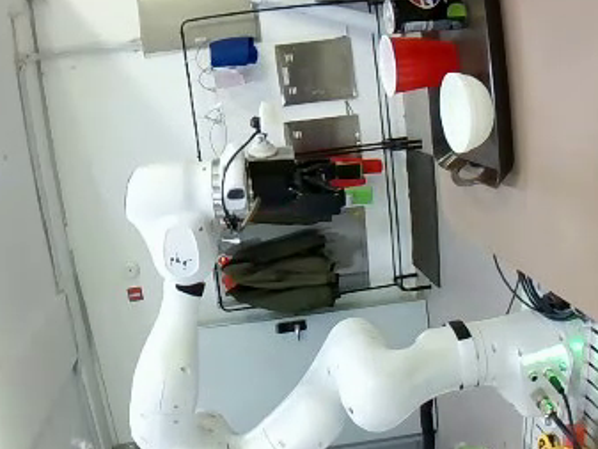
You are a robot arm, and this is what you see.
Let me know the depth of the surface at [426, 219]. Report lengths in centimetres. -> Roughly 397.7 centimetres.
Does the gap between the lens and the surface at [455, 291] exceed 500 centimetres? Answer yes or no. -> no
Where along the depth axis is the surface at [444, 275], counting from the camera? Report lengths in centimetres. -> Roughly 368.6 centimetres.
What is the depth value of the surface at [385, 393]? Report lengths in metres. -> I'd estimate 0.944 metres.
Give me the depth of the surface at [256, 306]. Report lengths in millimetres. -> Somewhere near 3979 millimetres.
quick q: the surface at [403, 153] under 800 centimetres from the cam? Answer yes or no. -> yes
